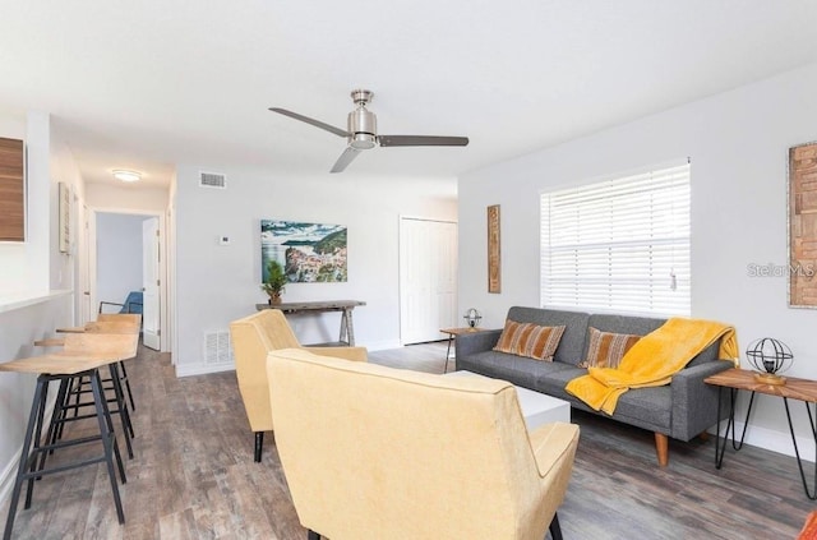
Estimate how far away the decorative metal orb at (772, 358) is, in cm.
256.4
